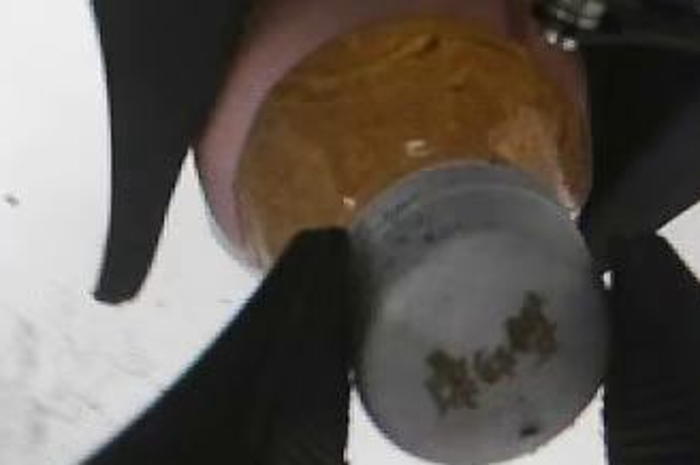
> How far is the fingertip position from the grey cap located at <481, 359>? Answer in centimeters. Tell me briefly.
1.3 cm.
